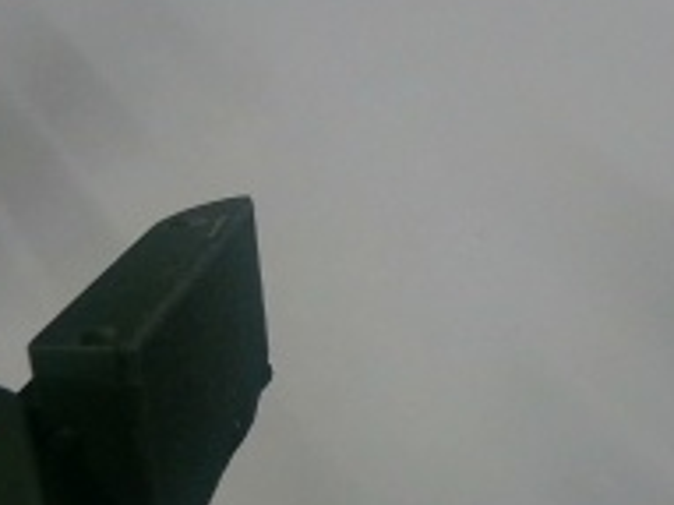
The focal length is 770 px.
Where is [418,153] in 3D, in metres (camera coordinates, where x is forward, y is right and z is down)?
(0.253, 0.028, -0.033)

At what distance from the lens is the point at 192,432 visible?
0.276 feet

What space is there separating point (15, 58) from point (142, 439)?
35.1cm

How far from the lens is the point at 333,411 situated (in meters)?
0.221

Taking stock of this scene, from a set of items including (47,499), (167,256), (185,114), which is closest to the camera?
(47,499)

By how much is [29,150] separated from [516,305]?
0.746 ft

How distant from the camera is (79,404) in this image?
0.246ft

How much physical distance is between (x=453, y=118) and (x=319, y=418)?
107 millimetres

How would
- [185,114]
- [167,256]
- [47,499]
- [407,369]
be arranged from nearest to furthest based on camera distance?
1. [47,499]
2. [167,256]
3. [407,369]
4. [185,114]

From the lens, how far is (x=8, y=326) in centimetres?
29.6

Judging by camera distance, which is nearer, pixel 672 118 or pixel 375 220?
pixel 672 118

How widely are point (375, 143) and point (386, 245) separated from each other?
4.2 centimetres

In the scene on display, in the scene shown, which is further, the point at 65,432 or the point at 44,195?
the point at 44,195

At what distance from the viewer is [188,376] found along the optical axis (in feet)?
0.273

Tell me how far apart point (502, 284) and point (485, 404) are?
3.6 centimetres

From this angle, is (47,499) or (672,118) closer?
(47,499)

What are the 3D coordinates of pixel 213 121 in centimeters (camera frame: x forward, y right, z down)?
(30.3, -4.5, -4.9)

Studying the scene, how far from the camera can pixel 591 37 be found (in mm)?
247

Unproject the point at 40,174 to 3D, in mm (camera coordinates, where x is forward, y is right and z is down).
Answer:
(332, -116, -31)

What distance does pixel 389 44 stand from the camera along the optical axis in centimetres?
28.4

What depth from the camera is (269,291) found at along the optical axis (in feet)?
0.827

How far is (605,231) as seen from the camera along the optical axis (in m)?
0.210

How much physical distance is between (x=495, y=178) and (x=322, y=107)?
0.077m
